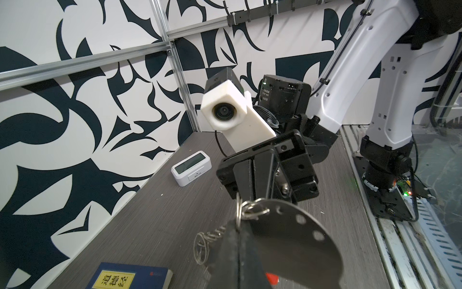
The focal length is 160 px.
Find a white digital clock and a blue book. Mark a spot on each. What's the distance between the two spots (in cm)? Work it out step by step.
White digital clock: at (186, 171), depth ≈ 56.9 cm
Blue book: at (121, 276), depth ≈ 35.7 cm
Difference in the image plane ≈ 19.4 cm
Depth difference = 56.9 − 35.7 = 21.2 cm
Straight-line distance = √(difference in the image plane² + depth difference²) = √(19.4² + 21.2²) = 28.7 cm
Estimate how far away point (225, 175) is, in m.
0.177
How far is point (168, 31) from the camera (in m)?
0.712
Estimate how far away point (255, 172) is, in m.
0.147
